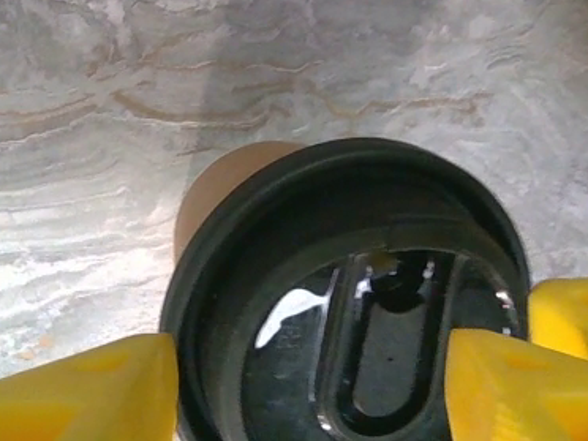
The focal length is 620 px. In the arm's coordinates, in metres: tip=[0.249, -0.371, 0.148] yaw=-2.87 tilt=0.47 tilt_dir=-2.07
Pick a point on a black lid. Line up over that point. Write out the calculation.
Black lid: pixel (321, 288)
Going straight down, the gripper lands at: (263, 302)
Error right in the image: about 0.011 m
Error up in the image: about 0.001 m
Image right, in the arm's axes = (cos(yaw), sin(yaw)) = (cos(-2.87), sin(-2.87)) = (-0.963, -0.268)
Image up, in the arm's axes = (-sin(yaw), cos(yaw)) = (0.268, -0.963)
Move = error right * image right + error up * image up = 0.011 * (-0.963, -0.268) + 0.001 * (0.268, -0.963) = (-0.010, -0.004) m
New position = tip + move = (0.249, -0.371) + (-0.010, -0.004) = (0.239, -0.375) m
Length of the move = sqrt((-0.010)^2 + (-0.004)^2) = 0.011 m
Lined up before the move (within 0.02 m)? 0.011 < 0.02, so yes
